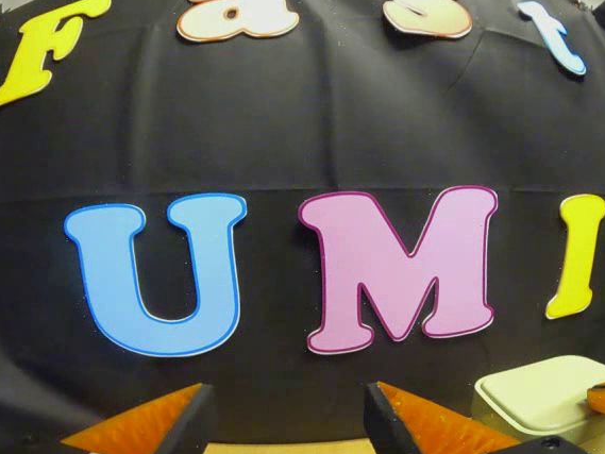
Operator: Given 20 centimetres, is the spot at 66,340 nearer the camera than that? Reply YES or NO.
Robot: NO
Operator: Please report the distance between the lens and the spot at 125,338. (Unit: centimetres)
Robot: 50.2 centimetres
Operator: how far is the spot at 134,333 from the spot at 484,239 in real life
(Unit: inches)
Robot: 24.8 inches
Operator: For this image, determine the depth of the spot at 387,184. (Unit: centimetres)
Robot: 52.6 centimetres
